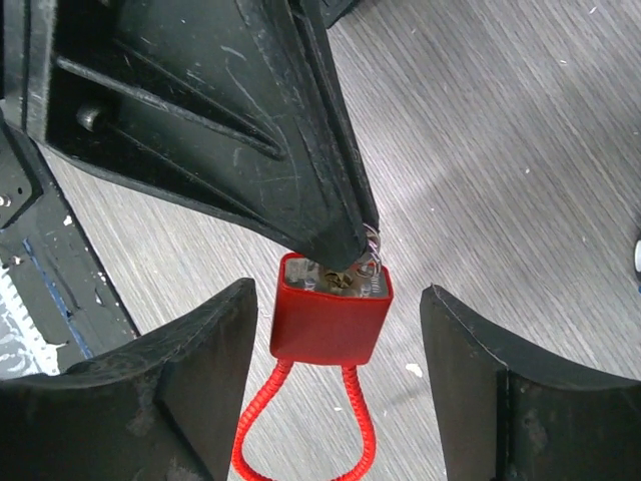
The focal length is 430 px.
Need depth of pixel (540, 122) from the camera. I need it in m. 0.211m
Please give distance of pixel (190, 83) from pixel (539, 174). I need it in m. 0.184m
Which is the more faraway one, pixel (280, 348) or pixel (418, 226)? pixel (418, 226)
